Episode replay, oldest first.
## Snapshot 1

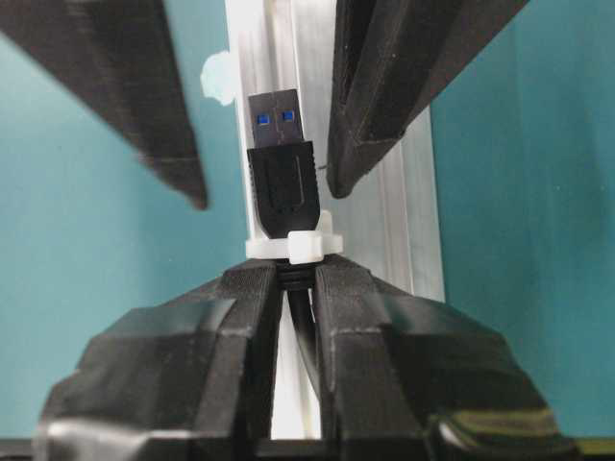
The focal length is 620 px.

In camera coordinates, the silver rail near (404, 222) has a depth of two hundred millimetres.
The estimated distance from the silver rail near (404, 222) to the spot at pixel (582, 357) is ninety-three millimetres.
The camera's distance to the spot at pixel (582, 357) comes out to two hundred thirty-two millimetres.
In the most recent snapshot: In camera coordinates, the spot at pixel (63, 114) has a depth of two hundred ten millimetres.
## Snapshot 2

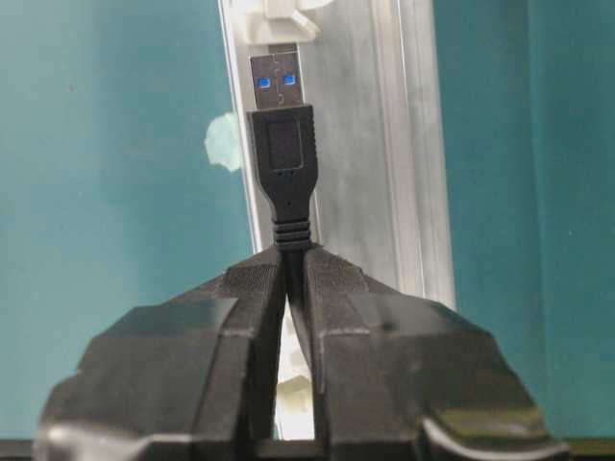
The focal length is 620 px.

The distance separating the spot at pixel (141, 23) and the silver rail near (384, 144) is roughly eighty-four millimetres.
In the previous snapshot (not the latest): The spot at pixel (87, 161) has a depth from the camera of two hundred eleven millimetres.
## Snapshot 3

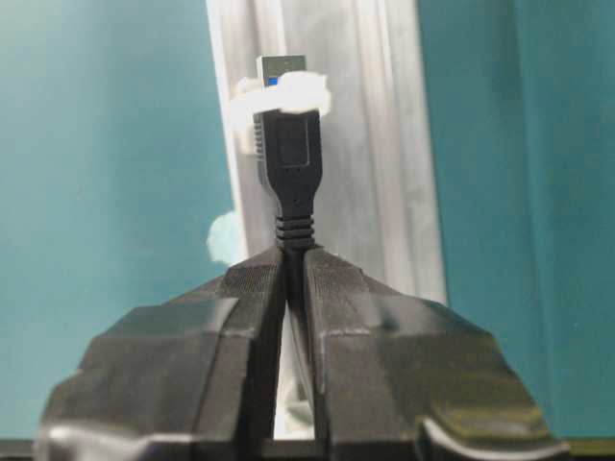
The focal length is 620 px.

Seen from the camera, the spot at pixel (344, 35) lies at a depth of one hundred eighty-eight millimetres.
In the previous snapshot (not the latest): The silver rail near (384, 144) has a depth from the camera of one hundred ninety-one millimetres.
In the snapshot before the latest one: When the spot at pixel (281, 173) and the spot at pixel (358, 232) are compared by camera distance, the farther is the spot at pixel (358, 232).
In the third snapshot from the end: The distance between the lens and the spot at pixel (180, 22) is two hundred eleven millimetres.
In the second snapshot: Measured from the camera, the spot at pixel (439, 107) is one hundred ninety-one millimetres away.
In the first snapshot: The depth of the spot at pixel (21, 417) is two hundred twelve millimetres.
